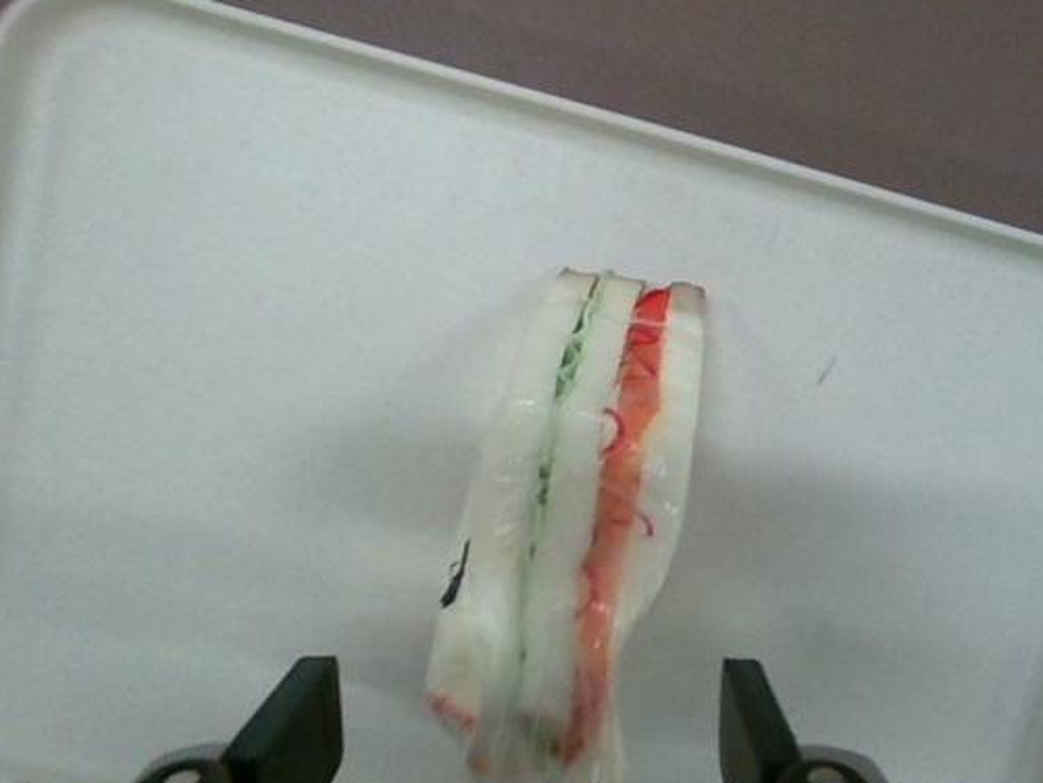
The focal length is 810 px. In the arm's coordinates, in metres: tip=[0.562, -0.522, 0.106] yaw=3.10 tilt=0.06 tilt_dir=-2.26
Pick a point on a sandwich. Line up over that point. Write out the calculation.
Sandwich: pixel (571, 540)
Where the gripper would land: (539, 614)
Error right in the picture ≈ 0.008 m
Error up in the picture ≈ 0.017 m
Picture right, in the arm's axes = (cos(yaw), sin(yaw)) = (cos(3.10), sin(3.10)) = (-0.999, 0.042)
Picture up, in the arm's axes = (-sin(yaw), cos(yaw)) = (-0.042, -0.999)
Move = error right × picture right + error up × picture up = 0.008 × (-0.999, 0.042) + 0.017 × (-0.042, -0.999) = (-0.009, -0.017) m
Target = tip + move = (0.562, -0.522) + (-0.009, -0.017) = (0.553, -0.539) m
Distance to move = √((-0.009)² + (-0.017)²) = 0.019 m
Already lined up (within 0.02 m)? 0.019 < 0.02, so yes
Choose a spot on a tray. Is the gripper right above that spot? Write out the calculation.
Tray: pixel (196, 290)
Where the gripper would land: (539, 614)
Error right in the picture ≈ -0.106 m
Error up in the picture ≈ 0.085 m
Picture right, in the arm's axes = (cos(yaw), sin(yaw)) = (cos(3.10), sin(3.10)) = (-0.999, 0.042)
Picture up, in the arm's axes = (-sin(yaw), cos(yaw)) = (-0.042, -0.999)
Move = error right × picture right + error up × picture up = -0.106 × (-0.999, 0.042) + 0.085 × (-0.042, -0.999) = (0.102, -0.089) m
Target = tip + move = (0.562, -0.522) + (0.102, -0.089) = (0.664, -0.611) m
Distance to move = √(0.102² + (-0.089)²) = 0.135 m
Lined up (within 0.02 m)? 0.135 ≥ 0.02, so no
